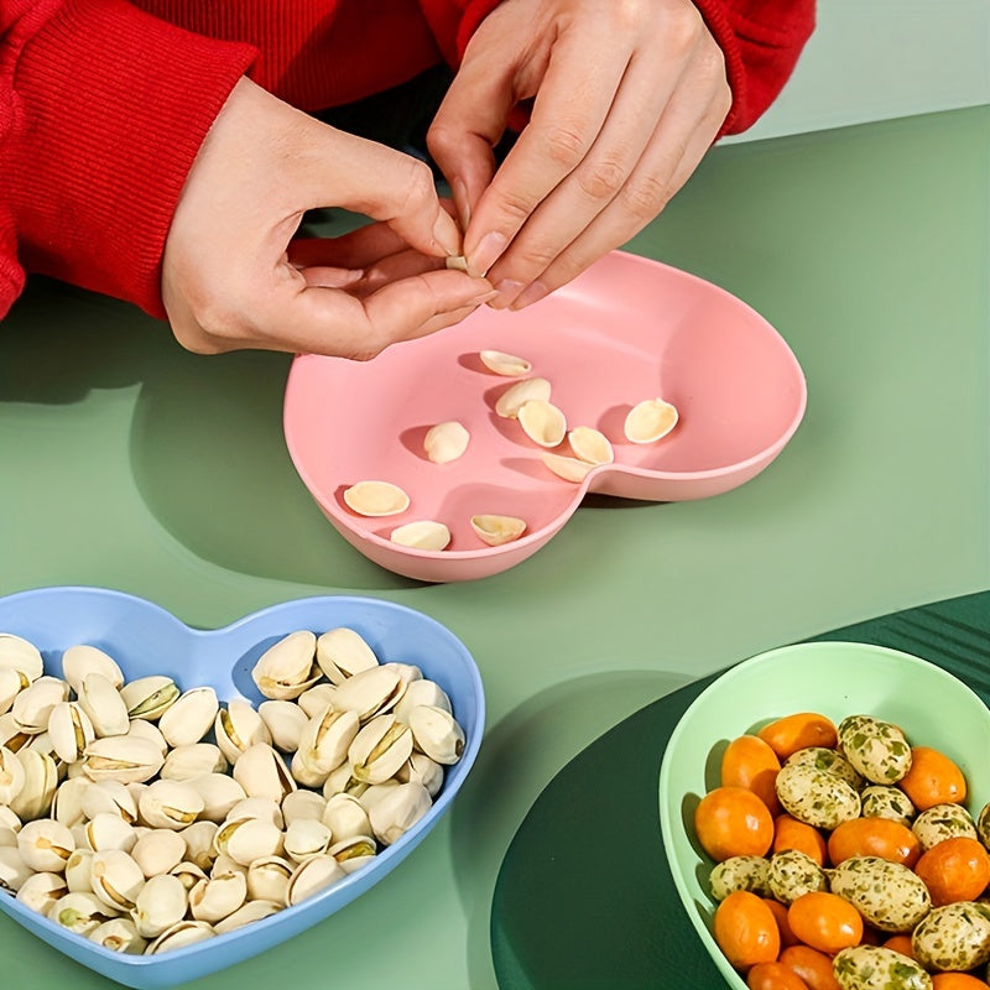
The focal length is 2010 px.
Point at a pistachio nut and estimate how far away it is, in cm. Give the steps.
Location: (121, 759)
Endpoints: (83, 759), (163, 759)
Size in the image = 163 - 83 = 80 px
True size ≈ 2.3 cm
Distance = focal length × true size / size in the image = 2010 × 2.3 / 80 = 57.8 cm
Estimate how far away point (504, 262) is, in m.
0.687
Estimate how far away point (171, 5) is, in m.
0.741
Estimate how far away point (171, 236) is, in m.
0.627
